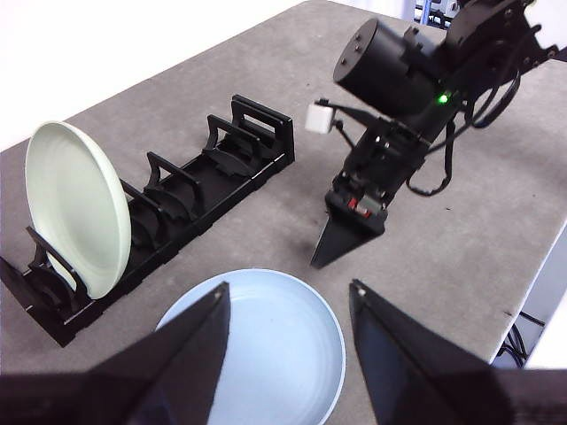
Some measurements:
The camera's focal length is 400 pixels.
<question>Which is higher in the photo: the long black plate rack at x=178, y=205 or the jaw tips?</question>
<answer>the long black plate rack at x=178, y=205</answer>
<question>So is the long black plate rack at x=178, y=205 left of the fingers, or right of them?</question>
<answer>left</answer>
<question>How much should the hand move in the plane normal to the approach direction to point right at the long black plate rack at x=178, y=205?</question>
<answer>15.2 centimeters to the left, 11.0 centimeters down</answer>
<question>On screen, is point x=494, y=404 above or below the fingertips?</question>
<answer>below</answer>
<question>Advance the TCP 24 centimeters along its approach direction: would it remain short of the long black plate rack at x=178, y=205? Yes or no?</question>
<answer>yes</answer>
